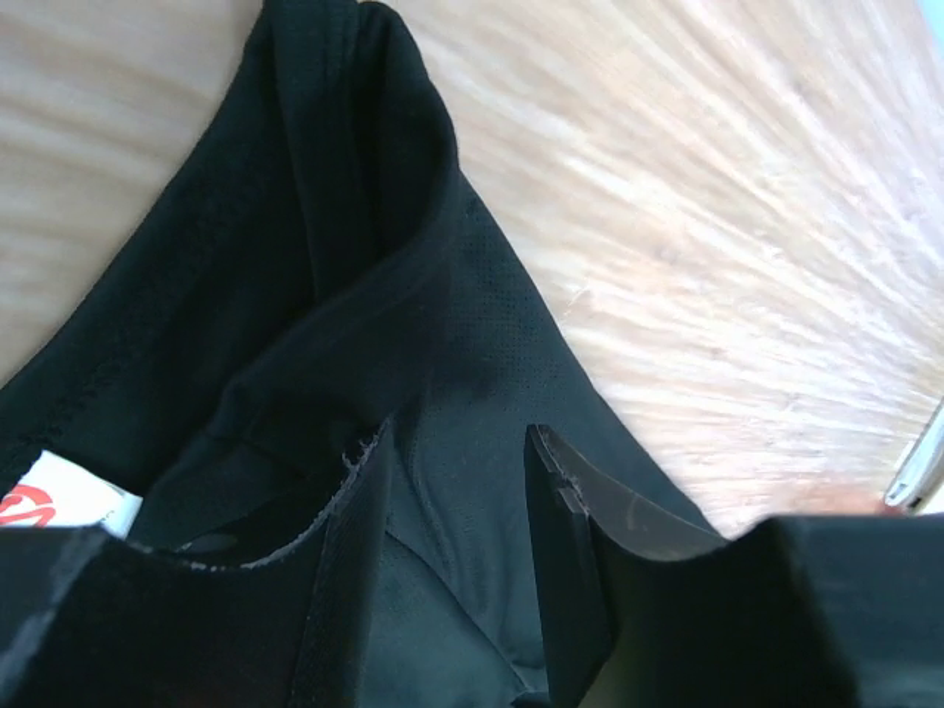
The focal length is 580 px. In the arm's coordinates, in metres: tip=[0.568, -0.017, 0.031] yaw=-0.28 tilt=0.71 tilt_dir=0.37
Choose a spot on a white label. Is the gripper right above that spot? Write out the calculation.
White label: pixel (56, 494)
Where the gripper would land: (434, 406)
Gap right in the picture ≈ -0.085 m
Gap up in the picture ≈ 0.011 m, ignoring height (the point only appears below the landing spot because of the viewpoint)
Picture right, in the arm's axes = (cos(yaw), sin(yaw)) = (cos(-0.28), sin(-0.28)) = (0.961, -0.276)
Picture up, in the arm's axes = (-sin(yaw), cos(yaw)) = (0.276, 0.961)
Move = gap right × picture right + gap up × picture up = -0.085 × (0.961, -0.276) + 0.011 × (0.276, 0.961) = (-0.079, 0.034) m
Target = tip + move = (0.568, -0.017) + (-0.079, 0.034) = (0.489, 0.017) m
Distance to move = √((-0.079)² + 0.034²) = 0.086 m
Lined up (within 0.02 m)? 0.086 ≥ 0.02, so no
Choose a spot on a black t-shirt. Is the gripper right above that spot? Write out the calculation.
Black t-shirt: pixel (319, 303)
Where the gripper would land: (434, 406)
Gap right in the picture ≈ -0.029 m
Gap up in the picture ≈ 0.037 m
Picture right, in the arm's axes = (cos(yaw), sin(yaw)) = (cos(-0.28), sin(-0.28)) = (0.961, -0.276)
Picture up, in the arm's axes = (-sin(yaw), cos(yaw)) = (0.276, 0.961)
Move = gap right × picture right + gap up × picture up = -0.029 × (0.961, -0.276) + 0.037 × (0.276, 0.961) = (-0.018, 0.044) m
Target = tip + move = (0.568, -0.017) + (-0.018, 0.044) = (0.550, 0.027) m
Distance to move = √((-0.018)² + 0.044²) = 0.048 m
Lined up (within 0.02 m)? 0.048 ≥ 0.02, so no
